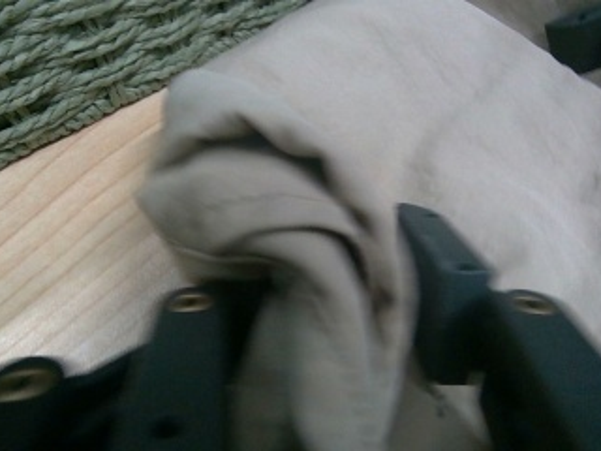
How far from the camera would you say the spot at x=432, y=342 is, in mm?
It's about 75 mm away.
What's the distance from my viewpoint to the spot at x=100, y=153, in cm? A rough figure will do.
Around 12 cm.
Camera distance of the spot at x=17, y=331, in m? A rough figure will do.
0.10 m from the camera.
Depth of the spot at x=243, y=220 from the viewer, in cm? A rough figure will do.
I'd say 7 cm.
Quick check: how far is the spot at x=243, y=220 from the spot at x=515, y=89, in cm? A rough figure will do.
Best guess: 12 cm.
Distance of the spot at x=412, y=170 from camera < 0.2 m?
yes
